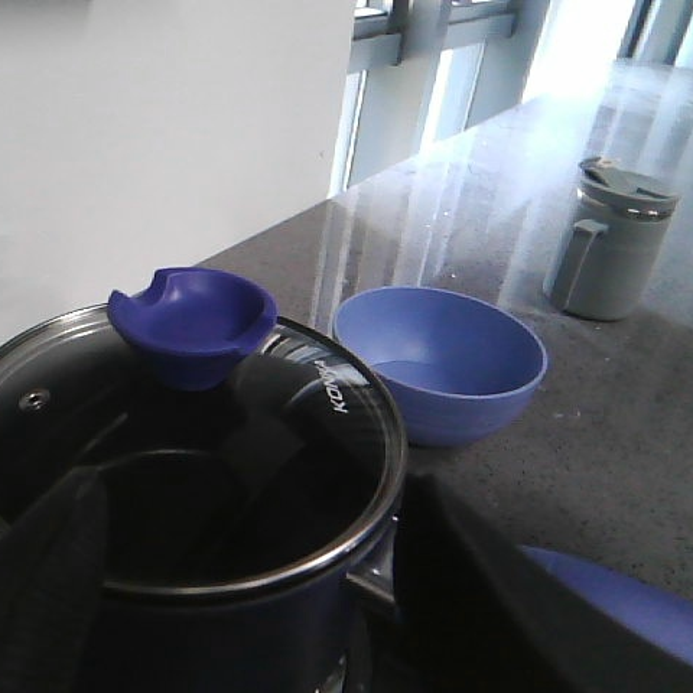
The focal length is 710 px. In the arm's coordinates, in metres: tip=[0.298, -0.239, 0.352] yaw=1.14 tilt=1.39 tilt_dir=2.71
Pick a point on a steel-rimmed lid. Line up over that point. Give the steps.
Steel-rimmed lid: at (249, 482)
Spot straight below the gripper: below the image
Offset right in the image ≈ 0.002 m
Offset up in the image ≈ 0.094 m
Image right, in the arm's axes = (cos(yaw), sin(yaw)) = (cos(1.14), sin(1.14)) = (0.418, 0.909)
Image up, in the arm's axes = (-sin(yaw), cos(yaw)) = (-0.909, 0.418)
Move = offset right × image right + offset up × image up = 0.002 × (0.418, 0.909) + 0.094 × (-0.909, 0.418) = (-0.085, 0.041) m
Target = tip + move = (0.298, -0.239) + (-0.085, 0.041) = (0.213, -0.198) m
Length of the move = √((-0.085)² + 0.041²) = 0.094 m
Lined up before the move (within 0.02 m)? 0.094 ≥ 0.02, so no
